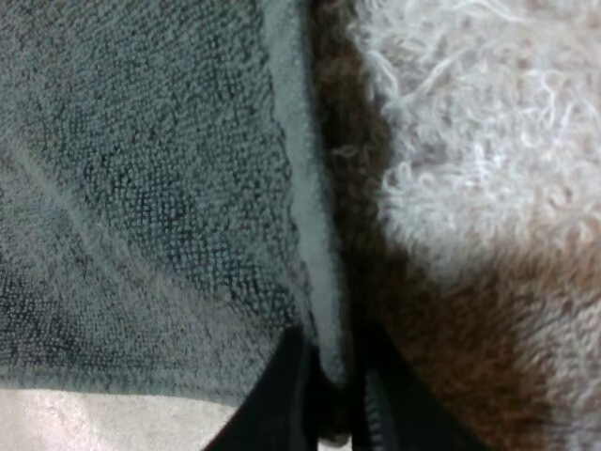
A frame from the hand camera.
depth check: the point at x=108, y=102 vs the point at x=277, y=79, which is farther
the point at x=108, y=102

Looking at this photo, what's the depth of the point at x=12, y=407?
286 mm

the depth at the point at x=58, y=419?
252 mm

